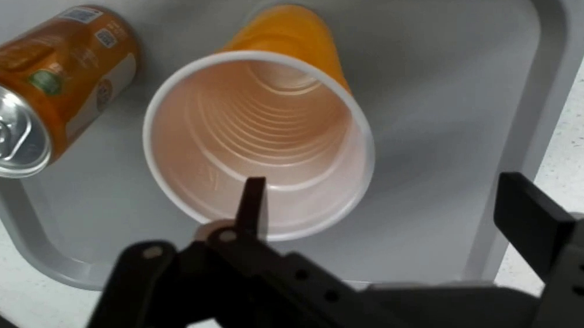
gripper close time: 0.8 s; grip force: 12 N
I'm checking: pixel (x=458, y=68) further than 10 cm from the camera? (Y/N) Y.
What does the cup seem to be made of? plastic
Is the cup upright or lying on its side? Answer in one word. lying
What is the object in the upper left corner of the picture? an orange drink can
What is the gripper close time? 0.8 s
